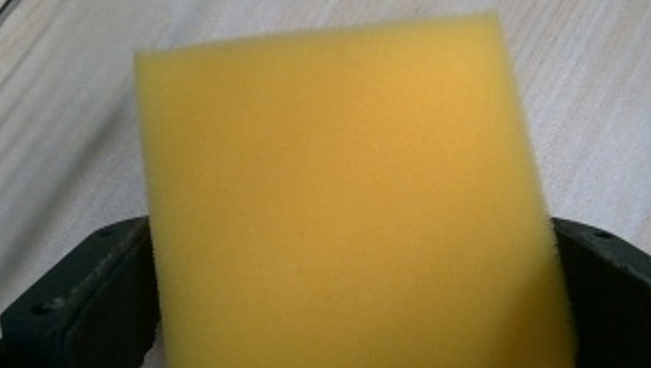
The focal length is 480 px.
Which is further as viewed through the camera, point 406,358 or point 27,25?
point 27,25

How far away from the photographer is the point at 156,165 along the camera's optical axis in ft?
0.269

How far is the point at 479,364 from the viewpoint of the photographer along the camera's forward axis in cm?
7.6

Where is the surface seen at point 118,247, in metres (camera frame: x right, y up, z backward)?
(-0.035, -0.011, -0.079)

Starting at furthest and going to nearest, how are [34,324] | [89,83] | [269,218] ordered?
[89,83] > [269,218] > [34,324]

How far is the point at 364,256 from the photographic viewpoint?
0.257 feet

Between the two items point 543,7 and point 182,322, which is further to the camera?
point 543,7

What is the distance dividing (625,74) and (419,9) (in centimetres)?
5.7

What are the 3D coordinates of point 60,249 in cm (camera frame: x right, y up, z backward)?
(-6.0, -1.5, -10.5)

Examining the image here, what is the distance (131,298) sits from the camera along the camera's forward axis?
0.078m

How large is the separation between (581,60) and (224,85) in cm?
9.7

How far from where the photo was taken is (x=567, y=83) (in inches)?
5.07

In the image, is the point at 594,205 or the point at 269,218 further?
the point at 594,205

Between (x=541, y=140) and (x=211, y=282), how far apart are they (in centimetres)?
9.1

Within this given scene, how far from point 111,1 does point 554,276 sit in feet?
0.380

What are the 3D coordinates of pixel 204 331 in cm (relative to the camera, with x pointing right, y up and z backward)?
(-1.9, -2.3, -7.4)

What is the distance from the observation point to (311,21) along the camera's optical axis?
0.406 ft

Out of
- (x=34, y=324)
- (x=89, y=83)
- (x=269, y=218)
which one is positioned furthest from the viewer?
(x=89, y=83)

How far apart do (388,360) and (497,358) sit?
0.70 inches

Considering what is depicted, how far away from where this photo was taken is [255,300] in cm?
7.5

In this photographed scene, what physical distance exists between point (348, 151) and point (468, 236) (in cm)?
2.5

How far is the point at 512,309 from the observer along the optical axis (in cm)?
8.0

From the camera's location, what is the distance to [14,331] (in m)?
0.058
